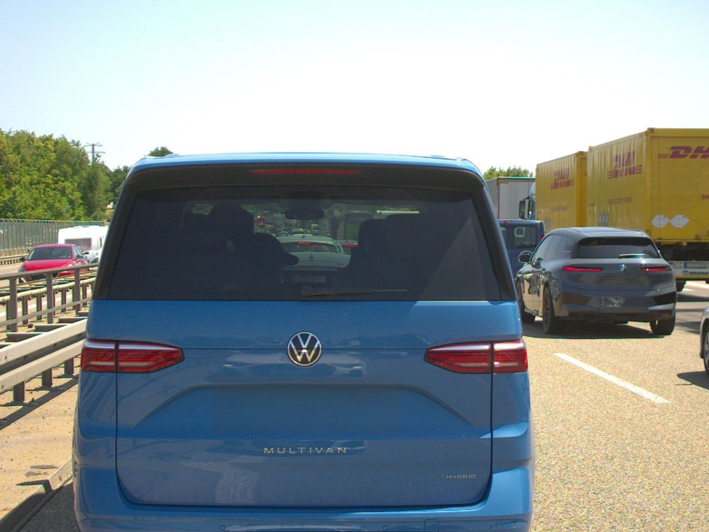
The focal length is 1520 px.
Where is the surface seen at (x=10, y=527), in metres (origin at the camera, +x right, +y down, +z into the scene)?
(-1.72, 1.30, 7.57)

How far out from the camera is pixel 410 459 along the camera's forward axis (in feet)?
18.5

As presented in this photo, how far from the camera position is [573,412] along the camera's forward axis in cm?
1349

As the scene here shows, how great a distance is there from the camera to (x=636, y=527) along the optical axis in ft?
26.5

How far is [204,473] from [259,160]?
4.18ft

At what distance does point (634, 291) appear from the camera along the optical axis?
75.2ft

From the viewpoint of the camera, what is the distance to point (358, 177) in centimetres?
570

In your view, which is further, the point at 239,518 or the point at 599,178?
the point at 599,178

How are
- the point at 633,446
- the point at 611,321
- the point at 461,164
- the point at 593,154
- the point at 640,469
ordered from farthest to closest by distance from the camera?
1. the point at 593,154
2. the point at 611,321
3. the point at 633,446
4. the point at 640,469
5. the point at 461,164

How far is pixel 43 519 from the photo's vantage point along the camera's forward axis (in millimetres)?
8175

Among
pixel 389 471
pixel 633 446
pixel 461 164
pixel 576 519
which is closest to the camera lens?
pixel 389 471

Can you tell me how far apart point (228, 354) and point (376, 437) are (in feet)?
2.09

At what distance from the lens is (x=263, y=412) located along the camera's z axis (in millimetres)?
5693

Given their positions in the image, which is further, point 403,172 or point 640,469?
point 640,469

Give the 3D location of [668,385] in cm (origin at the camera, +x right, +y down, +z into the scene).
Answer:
(332, 125, 1614)

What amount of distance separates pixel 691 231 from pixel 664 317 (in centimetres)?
1330

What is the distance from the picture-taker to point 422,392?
18.5 feet

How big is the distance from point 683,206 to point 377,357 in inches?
1225

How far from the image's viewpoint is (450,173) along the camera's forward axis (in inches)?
229

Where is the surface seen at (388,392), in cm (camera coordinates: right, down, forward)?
(13, 47, 564)

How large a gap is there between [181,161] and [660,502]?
4.31 m

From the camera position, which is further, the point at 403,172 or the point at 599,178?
the point at 599,178

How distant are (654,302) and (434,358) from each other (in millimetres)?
17786
